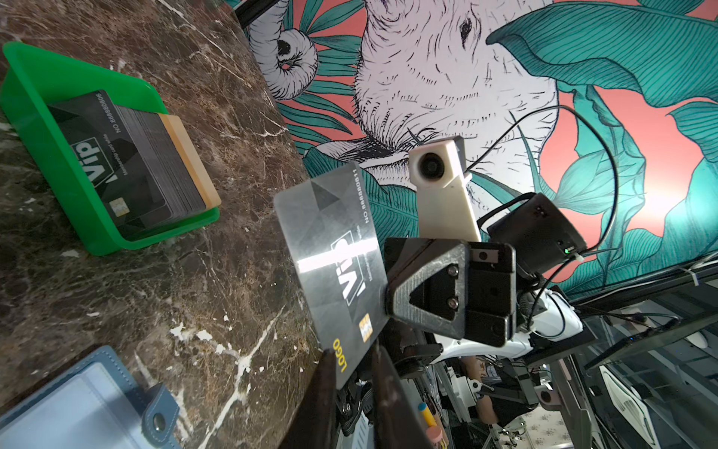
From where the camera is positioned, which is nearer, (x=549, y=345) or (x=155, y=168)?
(x=155, y=168)

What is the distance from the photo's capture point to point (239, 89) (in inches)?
18.76

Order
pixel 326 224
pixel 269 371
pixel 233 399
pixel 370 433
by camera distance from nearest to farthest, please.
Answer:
pixel 326 224, pixel 233 399, pixel 269 371, pixel 370 433

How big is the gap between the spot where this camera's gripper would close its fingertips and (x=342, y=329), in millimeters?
20

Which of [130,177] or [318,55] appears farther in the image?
[318,55]

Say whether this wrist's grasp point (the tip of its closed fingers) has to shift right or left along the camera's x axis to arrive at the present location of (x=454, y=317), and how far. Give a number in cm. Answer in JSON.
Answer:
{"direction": "right", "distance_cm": 7.2}

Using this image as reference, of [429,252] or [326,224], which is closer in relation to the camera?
[326,224]

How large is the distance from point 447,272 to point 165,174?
0.739 ft

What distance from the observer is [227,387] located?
0.228 meters

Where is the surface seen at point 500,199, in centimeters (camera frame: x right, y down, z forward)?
(37.9, -4.1, 63.9)

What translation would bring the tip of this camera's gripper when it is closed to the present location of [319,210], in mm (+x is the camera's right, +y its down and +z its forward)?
(-13, -53, 12)

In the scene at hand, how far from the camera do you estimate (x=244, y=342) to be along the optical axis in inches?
10.40

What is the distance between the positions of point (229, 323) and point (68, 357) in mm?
119

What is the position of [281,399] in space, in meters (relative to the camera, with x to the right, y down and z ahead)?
(-0.078, 0.188, 0.278)

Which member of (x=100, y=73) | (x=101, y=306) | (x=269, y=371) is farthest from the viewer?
(x=269, y=371)

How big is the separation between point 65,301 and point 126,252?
0.047 m

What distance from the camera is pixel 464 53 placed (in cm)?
59.7

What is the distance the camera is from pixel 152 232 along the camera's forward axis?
0.194 m

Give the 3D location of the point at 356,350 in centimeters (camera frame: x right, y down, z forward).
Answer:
(0.2, 6.0, 12.1)

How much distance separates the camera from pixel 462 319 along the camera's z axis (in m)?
0.178

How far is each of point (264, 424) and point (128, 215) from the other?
21.6 centimetres

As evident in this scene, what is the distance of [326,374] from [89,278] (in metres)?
0.193

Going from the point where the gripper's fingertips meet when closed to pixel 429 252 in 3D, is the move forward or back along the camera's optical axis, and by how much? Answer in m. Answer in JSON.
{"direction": "forward", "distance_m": 0.082}

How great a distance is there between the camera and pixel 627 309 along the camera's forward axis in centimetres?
59.7

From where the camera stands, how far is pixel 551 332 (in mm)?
360

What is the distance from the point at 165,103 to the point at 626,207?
0.910m

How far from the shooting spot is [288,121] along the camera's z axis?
0.712 m
